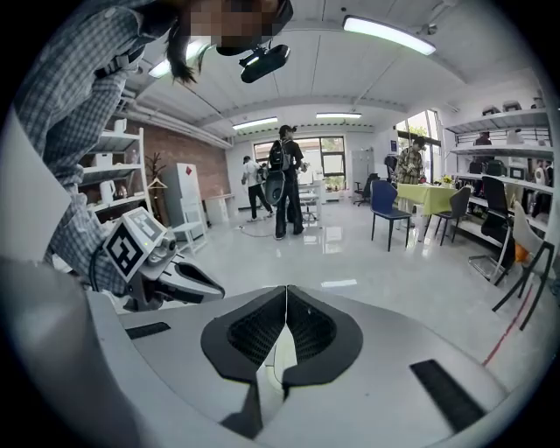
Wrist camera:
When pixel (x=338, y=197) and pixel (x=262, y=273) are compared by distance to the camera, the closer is pixel (x=262, y=273).
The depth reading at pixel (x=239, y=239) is 2.2 metres.
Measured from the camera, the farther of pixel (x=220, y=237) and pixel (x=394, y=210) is pixel (x=220, y=237).
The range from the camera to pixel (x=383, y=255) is 1.3 metres.
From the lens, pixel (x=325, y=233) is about 2.1 metres away.
